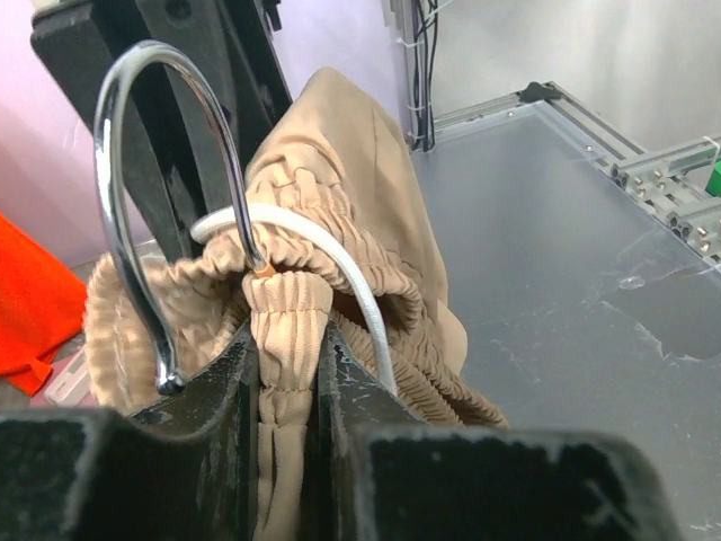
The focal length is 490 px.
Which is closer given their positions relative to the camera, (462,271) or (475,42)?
(462,271)

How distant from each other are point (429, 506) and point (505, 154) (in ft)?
2.797

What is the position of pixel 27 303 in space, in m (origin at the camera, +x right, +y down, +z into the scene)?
(-0.458, 0.046, 0.625)

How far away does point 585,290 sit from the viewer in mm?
611

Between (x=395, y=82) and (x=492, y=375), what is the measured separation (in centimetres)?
51.9

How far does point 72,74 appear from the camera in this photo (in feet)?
0.467

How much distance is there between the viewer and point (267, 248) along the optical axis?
0.130m

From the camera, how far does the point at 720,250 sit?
2.045 ft

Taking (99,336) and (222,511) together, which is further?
(99,336)

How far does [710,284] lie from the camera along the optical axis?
0.592 m

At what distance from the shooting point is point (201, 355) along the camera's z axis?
141mm

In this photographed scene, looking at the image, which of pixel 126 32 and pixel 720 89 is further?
pixel 720 89

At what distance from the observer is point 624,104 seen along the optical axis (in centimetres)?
120.1

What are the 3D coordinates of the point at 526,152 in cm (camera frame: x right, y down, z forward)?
(27.0, -19.3, 82.3)

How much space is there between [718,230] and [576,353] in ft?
0.863

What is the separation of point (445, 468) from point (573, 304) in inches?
24.26

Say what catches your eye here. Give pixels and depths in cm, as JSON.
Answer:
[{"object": "gathered waistband", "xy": [288, 338], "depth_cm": 11.0}]

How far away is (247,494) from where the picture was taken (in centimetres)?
8.6
